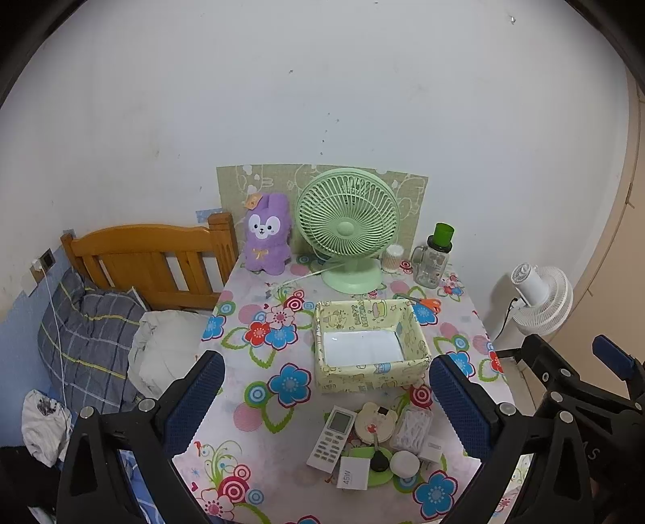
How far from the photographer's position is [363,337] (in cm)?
53.0

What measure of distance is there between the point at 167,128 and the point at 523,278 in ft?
3.991

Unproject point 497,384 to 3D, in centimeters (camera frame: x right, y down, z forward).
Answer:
(39.4, 23.5, 43.3)

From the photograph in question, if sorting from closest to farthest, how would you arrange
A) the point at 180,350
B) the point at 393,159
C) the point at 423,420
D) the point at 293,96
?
the point at 423,420 → the point at 293,96 → the point at 180,350 → the point at 393,159

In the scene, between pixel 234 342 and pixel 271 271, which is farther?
pixel 271 271

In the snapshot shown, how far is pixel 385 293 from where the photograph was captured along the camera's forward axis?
655mm

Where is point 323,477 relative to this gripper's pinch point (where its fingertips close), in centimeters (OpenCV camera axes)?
(-0.3, 28.4, 18.0)

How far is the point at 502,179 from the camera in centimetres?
59.0

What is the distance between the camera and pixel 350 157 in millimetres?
592

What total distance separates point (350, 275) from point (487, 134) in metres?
0.595

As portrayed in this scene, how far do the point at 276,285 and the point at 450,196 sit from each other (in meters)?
0.576

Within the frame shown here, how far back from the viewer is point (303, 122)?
0.528 metres

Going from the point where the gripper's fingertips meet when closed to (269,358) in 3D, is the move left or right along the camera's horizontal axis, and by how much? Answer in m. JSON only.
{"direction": "left", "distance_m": 0.117}

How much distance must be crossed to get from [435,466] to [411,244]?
634mm

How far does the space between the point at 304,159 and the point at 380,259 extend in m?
0.383

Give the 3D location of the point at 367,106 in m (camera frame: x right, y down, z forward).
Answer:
(0.103, -0.436, 0.498)

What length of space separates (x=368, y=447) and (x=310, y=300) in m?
0.378

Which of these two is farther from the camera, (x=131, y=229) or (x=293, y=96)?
(x=131, y=229)

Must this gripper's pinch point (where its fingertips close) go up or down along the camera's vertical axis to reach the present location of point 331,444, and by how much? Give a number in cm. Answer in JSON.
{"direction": "down", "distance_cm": 23.2}

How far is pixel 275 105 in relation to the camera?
1.626 ft

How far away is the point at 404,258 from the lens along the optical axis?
786 mm

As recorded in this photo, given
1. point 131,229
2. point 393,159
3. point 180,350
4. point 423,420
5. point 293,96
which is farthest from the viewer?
point 131,229

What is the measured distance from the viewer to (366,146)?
571mm

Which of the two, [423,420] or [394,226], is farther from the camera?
[394,226]

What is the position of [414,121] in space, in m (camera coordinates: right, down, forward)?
(0.230, -0.416, 0.515)

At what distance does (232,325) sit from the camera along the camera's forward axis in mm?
550

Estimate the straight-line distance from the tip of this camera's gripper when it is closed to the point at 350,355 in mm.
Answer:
386
